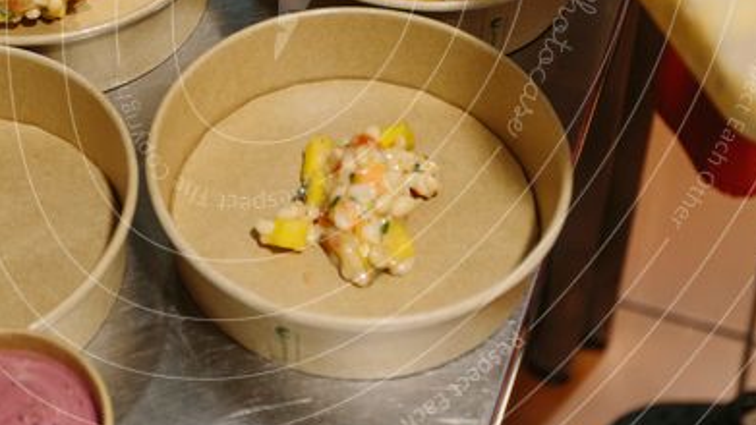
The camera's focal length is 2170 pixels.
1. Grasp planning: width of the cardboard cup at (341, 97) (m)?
0.161 m
